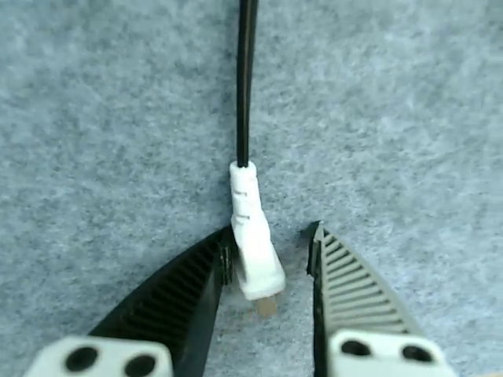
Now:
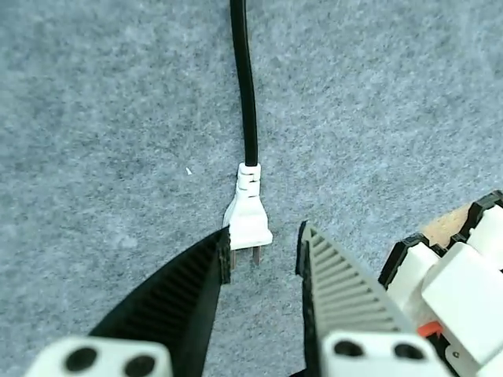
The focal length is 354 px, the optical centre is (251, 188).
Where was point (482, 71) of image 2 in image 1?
out of view
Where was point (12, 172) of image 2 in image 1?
[187, 199]
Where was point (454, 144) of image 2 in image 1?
out of view
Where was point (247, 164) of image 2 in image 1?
moved
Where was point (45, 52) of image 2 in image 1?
[302, 108]
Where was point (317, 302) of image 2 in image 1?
on the gripper
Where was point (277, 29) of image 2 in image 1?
[497, 171]
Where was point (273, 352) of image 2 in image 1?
out of view
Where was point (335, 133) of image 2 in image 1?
[474, 273]
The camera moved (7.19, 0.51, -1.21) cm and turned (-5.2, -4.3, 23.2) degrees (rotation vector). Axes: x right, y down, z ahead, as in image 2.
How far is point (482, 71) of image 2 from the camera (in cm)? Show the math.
Match in image 1: out of view, so can't triangulate
Depth by eye ≈ 16.3 cm
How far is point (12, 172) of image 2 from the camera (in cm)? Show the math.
Match in image 1: (187, 199)
Lens distortion: small
Without the rotation = (187, 199) rotated by (5.2, 4.3, -23.2) degrees = (216, 187)
Shift in x = 216 - 12 = 204 px
Pixels from centre = 216 - 251 = -35 px
Depth = (focal length * move right - pixels from centre * move ahead) / shift = (354 * 7.19 - (-35) * (-1.21)) / 204 = (2545.26 - 42.35) / 204 = 2502.91 / 204 = 12.3 cm
